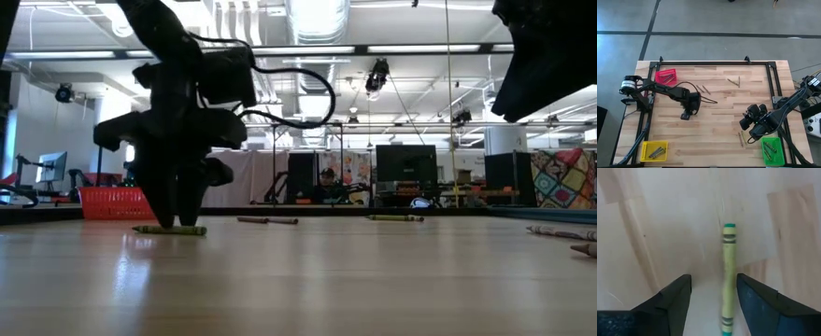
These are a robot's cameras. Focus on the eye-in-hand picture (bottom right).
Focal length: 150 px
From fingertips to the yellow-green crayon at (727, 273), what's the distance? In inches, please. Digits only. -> 0.5
